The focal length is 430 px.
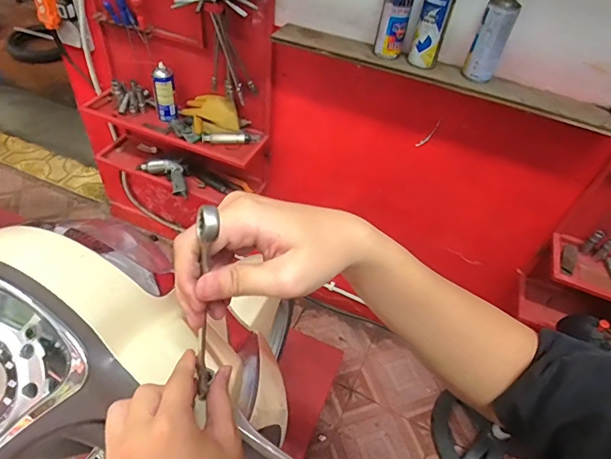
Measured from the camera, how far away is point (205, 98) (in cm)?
128.9

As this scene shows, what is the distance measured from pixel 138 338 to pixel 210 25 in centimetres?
99.6

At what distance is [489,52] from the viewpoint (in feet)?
2.969

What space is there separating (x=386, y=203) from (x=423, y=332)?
1036mm

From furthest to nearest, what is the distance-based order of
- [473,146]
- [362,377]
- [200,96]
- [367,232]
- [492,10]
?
[362,377] → [200,96] → [473,146] → [492,10] → [367,232]

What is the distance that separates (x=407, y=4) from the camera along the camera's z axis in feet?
2.991

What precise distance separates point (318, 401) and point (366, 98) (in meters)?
1.021

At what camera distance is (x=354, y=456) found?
1.423 metres

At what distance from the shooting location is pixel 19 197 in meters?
2.079

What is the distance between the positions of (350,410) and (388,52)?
1164 mm

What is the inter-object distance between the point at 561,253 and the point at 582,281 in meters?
0.098

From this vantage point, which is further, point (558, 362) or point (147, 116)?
point (147, 116)

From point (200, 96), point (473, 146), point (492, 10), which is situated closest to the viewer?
point (492, 10)

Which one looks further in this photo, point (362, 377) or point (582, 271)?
point (362, 377)

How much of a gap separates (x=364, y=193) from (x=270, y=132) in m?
0.358

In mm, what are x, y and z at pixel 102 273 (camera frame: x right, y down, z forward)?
(-185, 40, 391)

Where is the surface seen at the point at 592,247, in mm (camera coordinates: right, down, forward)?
(744, 47, 1128)

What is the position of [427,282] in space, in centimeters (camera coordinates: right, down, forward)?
(9.8, 4.2, 34.6)

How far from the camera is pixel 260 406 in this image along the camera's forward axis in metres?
0.566

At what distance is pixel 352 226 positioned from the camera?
311 millimetres

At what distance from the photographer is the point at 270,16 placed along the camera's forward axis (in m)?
1.083

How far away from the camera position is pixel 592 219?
3.552 feet

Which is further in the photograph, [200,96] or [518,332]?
[200,96]
